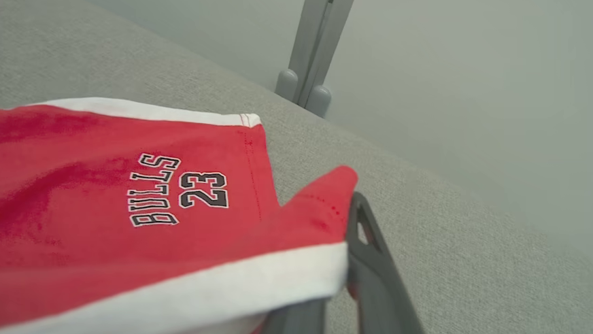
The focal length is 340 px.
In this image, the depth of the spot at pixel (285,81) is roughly 66.9cm.
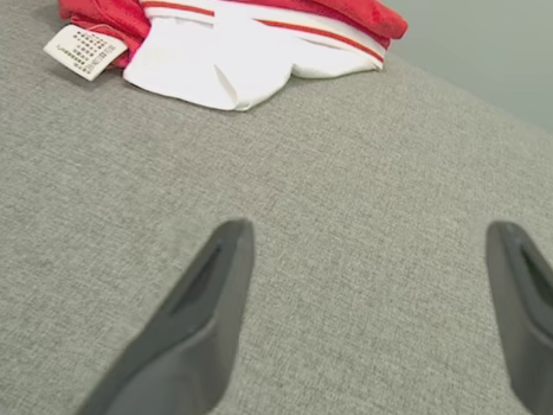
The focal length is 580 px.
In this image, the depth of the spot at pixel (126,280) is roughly 21.4cm.
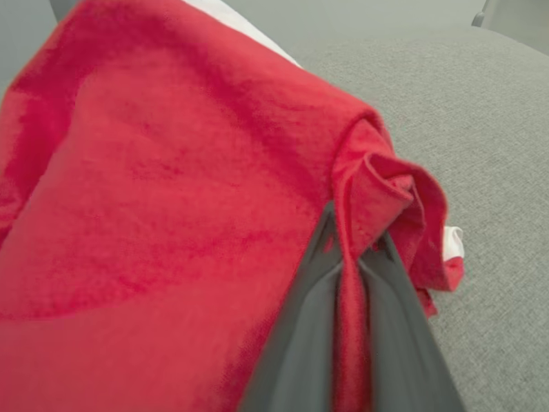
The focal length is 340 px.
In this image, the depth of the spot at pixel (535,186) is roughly 20.6cm.
